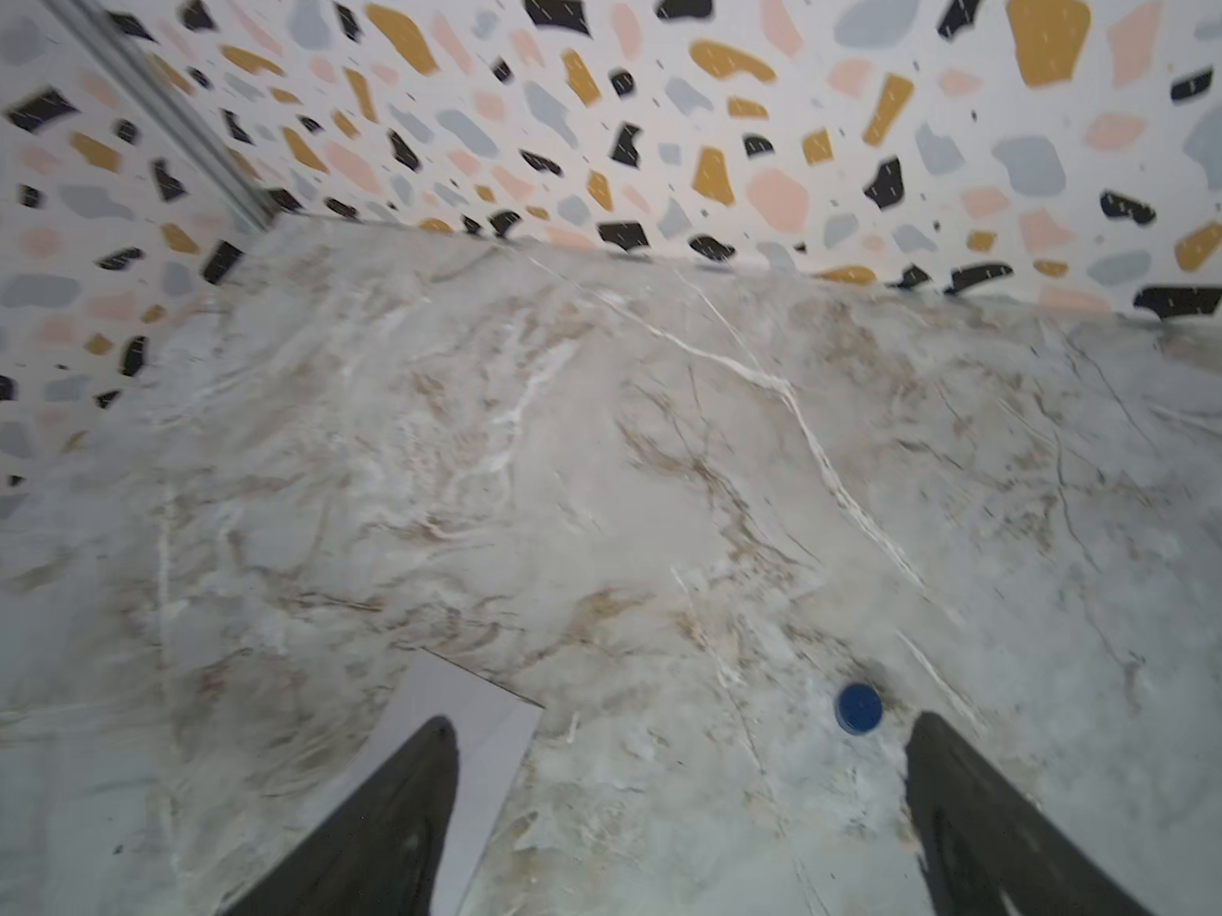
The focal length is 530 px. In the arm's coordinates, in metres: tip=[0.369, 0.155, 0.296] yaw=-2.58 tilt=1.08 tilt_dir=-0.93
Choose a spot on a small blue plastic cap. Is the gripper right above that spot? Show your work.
Small blue plastic cap: pixel (859, 706)
Spot straight below the gripper: (748, 802)
Gap right in the image ≈ 0.069 m
Gap up in the image ≈ 0.043 m
Image right, in the arm's axes = (cos(yaw), sin(yaw)) = (cos(-2.58), sin(-2.58)) = (-0.846, -0.533)
Image up, in the arm's axes = (-sin(yaw), cos(yaw)) = (0.533, -0.846)
Move = gap right · image right + gap up · image up = 0.069 · (-0.846, -0.533) + 0.043 · (0.533, -0.846) = (-0.035, -0.073) m
New position = tip + move = (0.369, 0.155) + (-0.035, -0.073) = (0.334, 0.082) m
Distance to move = √((-0.035)² + (-0.073)²) = 0.081 m
Lined up (within 0.02 m)? 0.081 ≥ 0.02, so no
